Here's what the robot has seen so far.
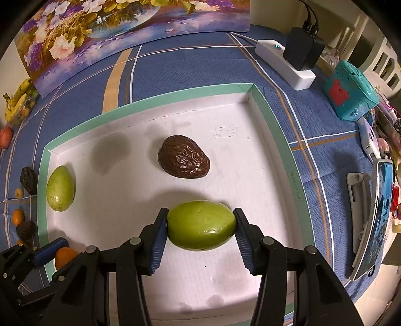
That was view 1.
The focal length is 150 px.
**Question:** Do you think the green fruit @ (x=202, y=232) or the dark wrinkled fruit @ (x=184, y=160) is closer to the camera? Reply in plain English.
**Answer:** The green fruit, by the look of it.

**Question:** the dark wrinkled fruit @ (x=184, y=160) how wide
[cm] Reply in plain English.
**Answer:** I'd say 4.5 cm.

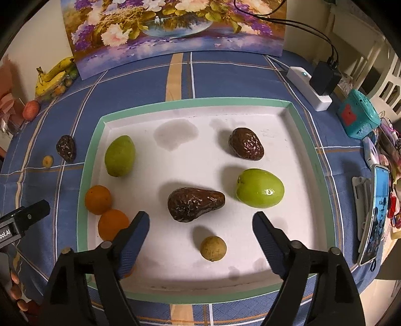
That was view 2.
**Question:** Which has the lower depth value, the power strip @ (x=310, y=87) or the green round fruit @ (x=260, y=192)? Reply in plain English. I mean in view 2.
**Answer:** Going with the green round fruit.

